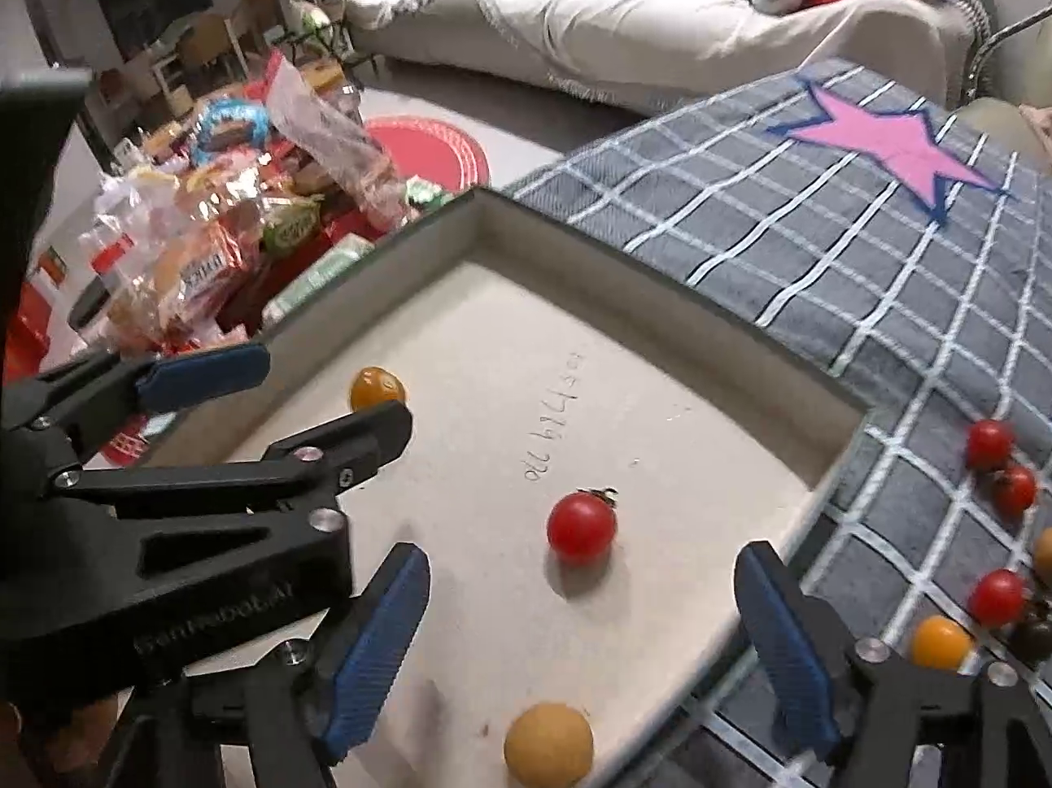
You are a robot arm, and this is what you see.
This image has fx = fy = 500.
### Need depth of the tray at 553,367 from the camera. In centimeters, please. Number only.
20

### closer one? the brownish-yellow round fruit at 549,741 / the grey checked cloth at 974,315
brownish-yellow round fruit

### Measure the width of the red cherry tomato at 581,524 from the image. In centimeters, please. Number only.
2

